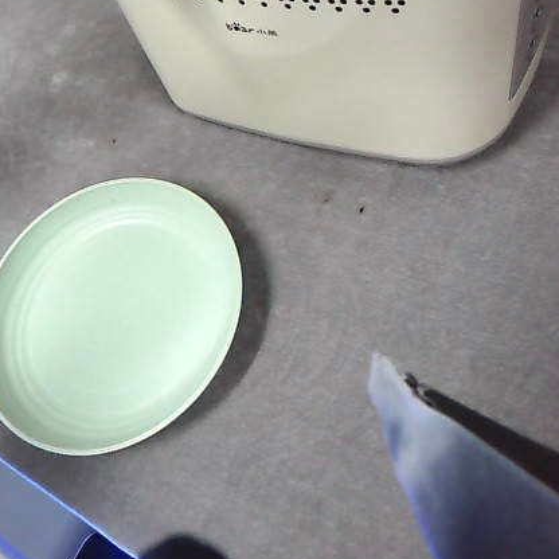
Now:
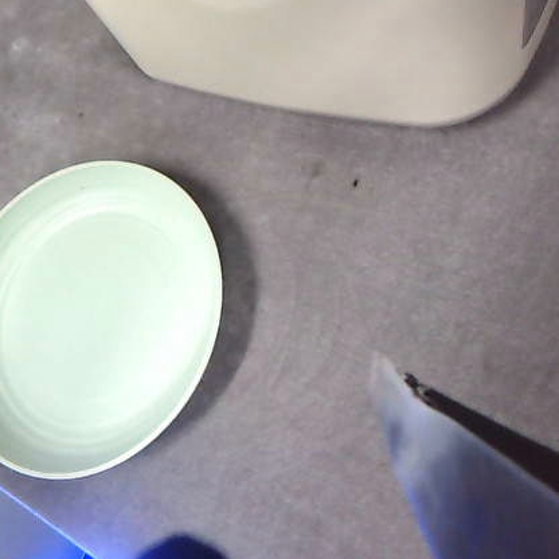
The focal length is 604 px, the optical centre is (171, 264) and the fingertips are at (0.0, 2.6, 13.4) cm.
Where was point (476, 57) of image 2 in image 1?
[472, 103]
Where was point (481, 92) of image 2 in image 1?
[473, 136]
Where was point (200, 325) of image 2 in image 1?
[219, 326]
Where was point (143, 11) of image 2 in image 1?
[190, 47]
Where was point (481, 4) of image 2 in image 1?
[480, 58]
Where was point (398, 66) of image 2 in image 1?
[407, 106]
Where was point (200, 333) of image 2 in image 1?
[218, 332]
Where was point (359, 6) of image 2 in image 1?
[380, 50]
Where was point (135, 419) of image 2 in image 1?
[152, 406]
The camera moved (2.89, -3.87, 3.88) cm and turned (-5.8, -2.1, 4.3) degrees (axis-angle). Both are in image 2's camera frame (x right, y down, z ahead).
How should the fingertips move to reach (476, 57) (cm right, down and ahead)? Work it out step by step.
In image 1: (472, 103)
Lens distortion: small
Corrected for the turn = (472, 103) rotated by (5.8, 2.1, -4.3) degrees = (495, 7)
Shift in y = 7 - 57 = -50 px
Pixels from centre = 7 - 264 = -257 px
Depth = (focal length · move down - pixels from centre · move ahead) / shift = (604 · (-3.87) - (-257) · 3.88) / (-50) = (-2337.48 - (-997.16)) / (-50) = -1340.32 / (-50) = 26.8 cm
Right of the camera ≈ 13.4 cm
Down from the camera ≈ -9.1 cm
Offset = (right, down, depth) - fingertips = (13.4, -9.1, 26.8) - (0.0, 2.6, 13.4) = (13.4, -11.7, 13.4) cm
Between the fingers? no
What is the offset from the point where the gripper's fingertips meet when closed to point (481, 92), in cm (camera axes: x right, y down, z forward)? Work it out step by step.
In image 1: (473, 136)
Lens distortion: small
Corrected for the turn = (473, 136) rotated by (5.8, 2.1, -4.3) degrees = (497, 43)
Shift in y = 43 - 92 = -49 px
Pixels from centre = 43 - 264 = -221 px
Depth = (focal length · move down - pixels from centre · move ahead) / shift = (604 · (-3.87) - (-221) · 3.88) / (-49) = (-2337.48 - (-857.48)) / (-49) = -1480 / (-49) = 30.2 cm
Right of the camera = (x - centre x) · depth / focal length = (481 - 171) · 30.2 / 604 = 15.5 cm
Down from the camera = (y - centre y) · depth / focal length = (92 - 264) · 30.2 / 604 = -8.6 cm
Offset = (right, down, depth) - fingertips = (15.5, -8.6, 30.2) - (0.0, 2.6, 13.4) = (15.5, -11.2, 16.8) cm
Between the fingers? no
